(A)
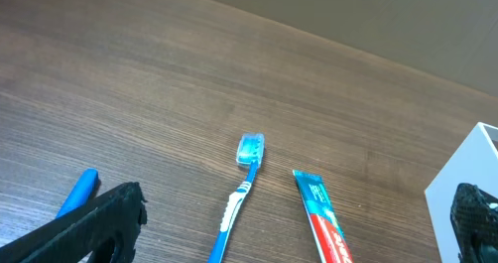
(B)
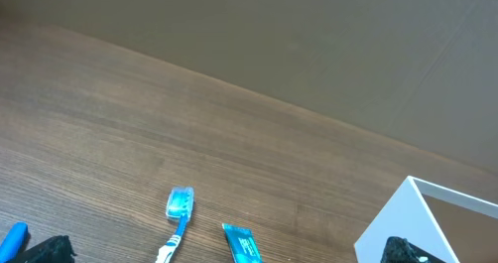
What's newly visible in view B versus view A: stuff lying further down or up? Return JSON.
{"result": "up"}
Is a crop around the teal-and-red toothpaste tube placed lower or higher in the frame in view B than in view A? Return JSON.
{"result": "lower"}
